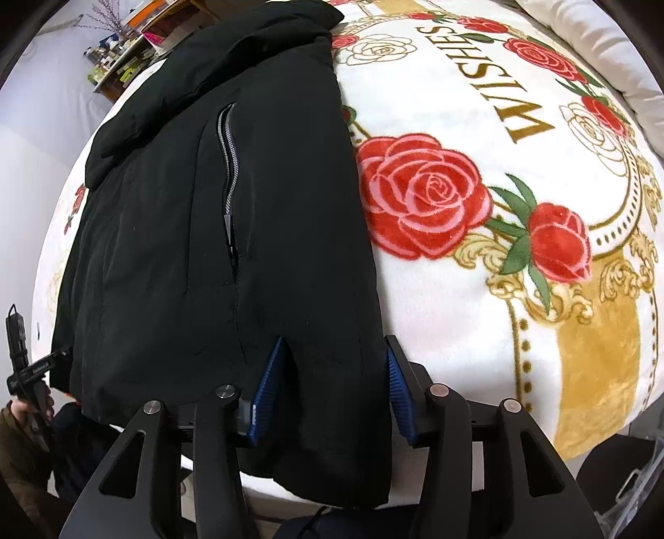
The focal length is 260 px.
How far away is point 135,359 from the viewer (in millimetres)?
142

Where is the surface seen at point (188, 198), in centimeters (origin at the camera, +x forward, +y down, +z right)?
(16.4, -6.0, -10.7)

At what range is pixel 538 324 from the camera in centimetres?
9.7

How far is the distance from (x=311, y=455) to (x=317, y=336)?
0.060m

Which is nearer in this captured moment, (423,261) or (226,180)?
(423,261)

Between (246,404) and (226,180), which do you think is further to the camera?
(226,180)

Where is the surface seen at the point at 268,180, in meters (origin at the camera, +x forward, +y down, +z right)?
(0.142, -0.058, -0.037)

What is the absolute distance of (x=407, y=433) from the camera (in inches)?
2.64

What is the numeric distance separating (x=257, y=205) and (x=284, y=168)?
2.8cm

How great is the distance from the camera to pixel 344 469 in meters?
0.092

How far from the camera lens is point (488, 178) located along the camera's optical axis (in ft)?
0.412

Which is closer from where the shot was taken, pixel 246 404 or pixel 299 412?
pixel 246 404

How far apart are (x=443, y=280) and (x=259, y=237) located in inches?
3.92

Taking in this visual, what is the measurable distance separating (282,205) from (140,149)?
31.2cm

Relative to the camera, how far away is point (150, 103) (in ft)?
0.733

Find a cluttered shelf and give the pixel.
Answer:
(129, 54)

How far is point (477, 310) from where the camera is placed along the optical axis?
11.0 centimetres

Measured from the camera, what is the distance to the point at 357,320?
0.110 meters
